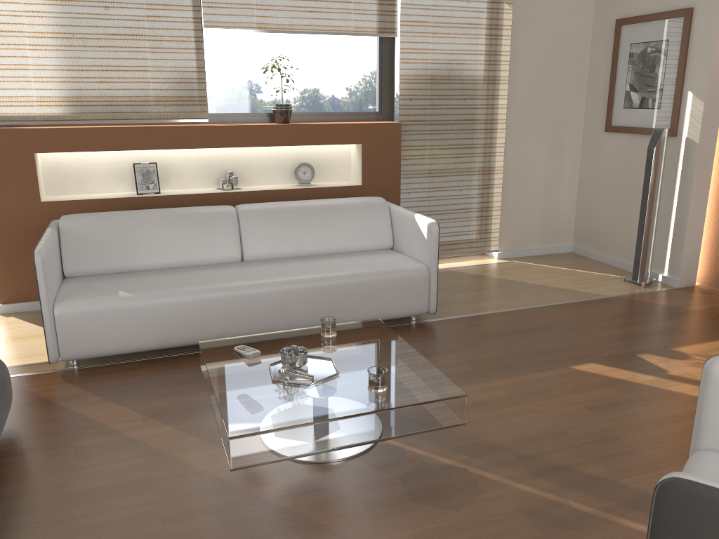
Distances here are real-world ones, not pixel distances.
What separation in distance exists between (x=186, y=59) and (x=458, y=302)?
8.23 ft

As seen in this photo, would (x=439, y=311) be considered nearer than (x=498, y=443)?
No

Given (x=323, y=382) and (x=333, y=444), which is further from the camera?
(x=323, y=382)

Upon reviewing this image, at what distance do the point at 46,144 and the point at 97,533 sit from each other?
9.24ft

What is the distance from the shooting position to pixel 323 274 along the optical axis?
367cm

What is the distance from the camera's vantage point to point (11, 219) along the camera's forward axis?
159 inches

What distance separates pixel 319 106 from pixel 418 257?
1666 mm

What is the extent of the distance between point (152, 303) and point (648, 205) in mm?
3558

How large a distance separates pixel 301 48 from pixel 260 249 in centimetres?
173

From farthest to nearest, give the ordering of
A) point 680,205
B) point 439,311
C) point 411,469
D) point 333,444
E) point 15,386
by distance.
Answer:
point 680,205
point 439,311
point 15,386
point 411,469
point 333,444

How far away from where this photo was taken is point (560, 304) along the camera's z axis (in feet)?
14.2

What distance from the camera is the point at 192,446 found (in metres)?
2.57

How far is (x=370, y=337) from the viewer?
293 centimetres

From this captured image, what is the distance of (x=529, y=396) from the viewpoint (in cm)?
299

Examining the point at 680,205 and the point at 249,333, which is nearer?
the point at 249,333

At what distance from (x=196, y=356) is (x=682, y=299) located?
335 cm

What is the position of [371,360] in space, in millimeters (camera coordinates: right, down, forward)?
(50, 390, 2668)

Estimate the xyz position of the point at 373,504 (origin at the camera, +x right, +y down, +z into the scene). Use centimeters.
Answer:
(5, 83, 220)

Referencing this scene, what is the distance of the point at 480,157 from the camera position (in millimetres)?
5211

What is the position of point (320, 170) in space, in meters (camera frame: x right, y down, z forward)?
(-0.31, -0.79, 4.94)

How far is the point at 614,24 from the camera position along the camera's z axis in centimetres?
505

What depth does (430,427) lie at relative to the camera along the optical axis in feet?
7.68

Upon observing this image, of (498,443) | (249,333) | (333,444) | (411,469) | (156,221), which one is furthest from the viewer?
(156,221)
